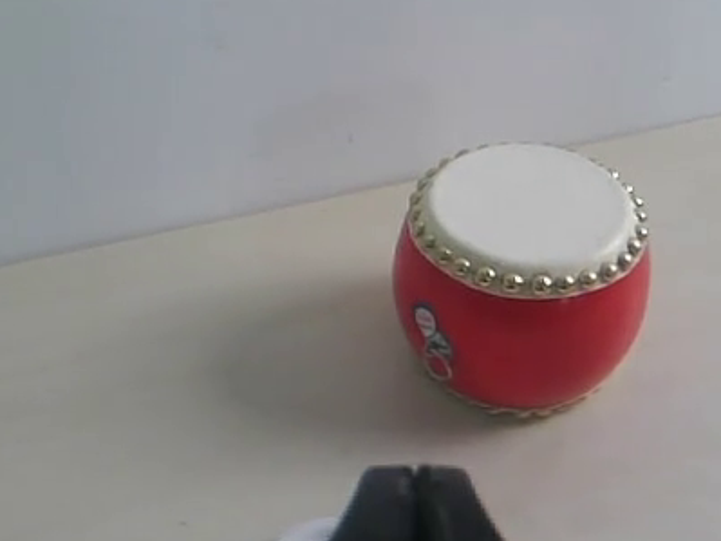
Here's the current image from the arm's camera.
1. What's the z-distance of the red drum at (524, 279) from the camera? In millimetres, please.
414
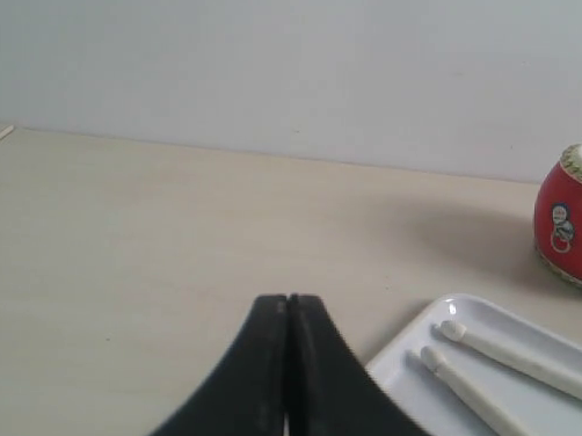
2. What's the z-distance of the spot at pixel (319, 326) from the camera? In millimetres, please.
101
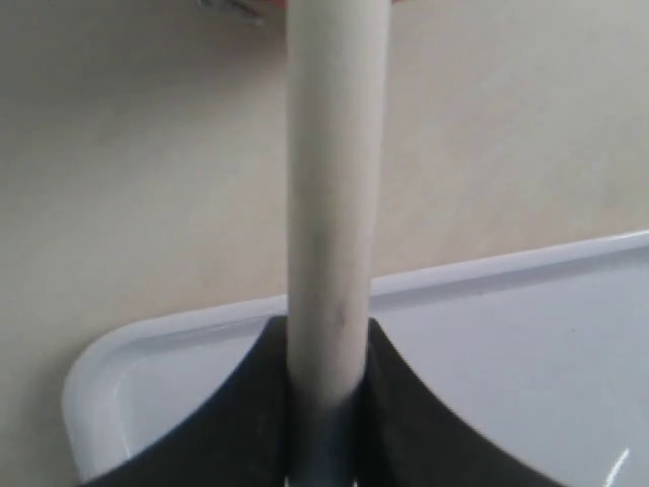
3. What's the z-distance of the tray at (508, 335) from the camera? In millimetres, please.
206
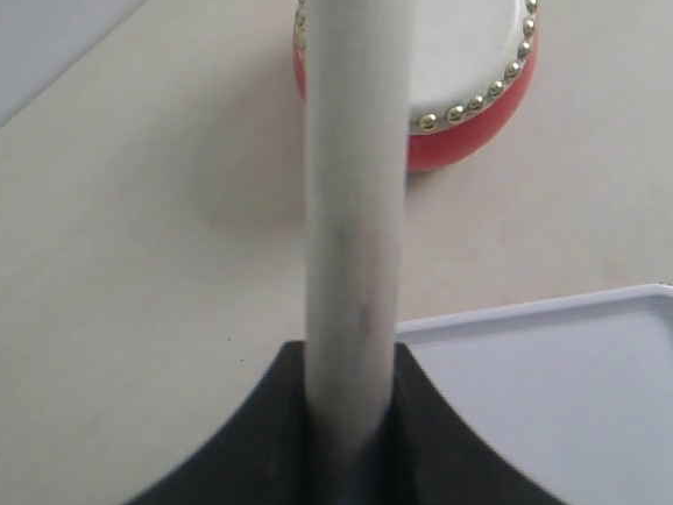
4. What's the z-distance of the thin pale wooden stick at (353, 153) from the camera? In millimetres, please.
75
